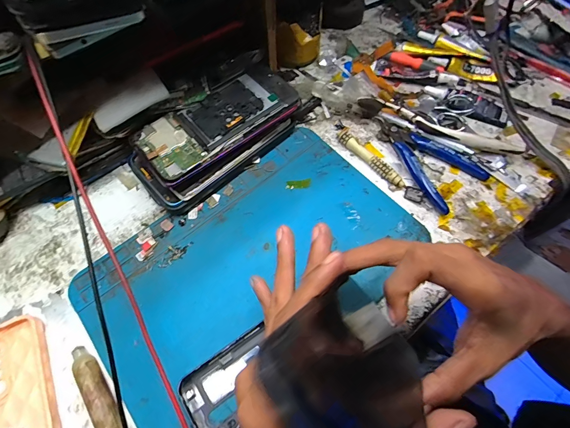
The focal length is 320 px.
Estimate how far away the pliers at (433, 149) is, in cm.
35.2
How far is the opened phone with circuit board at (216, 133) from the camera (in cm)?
32.1
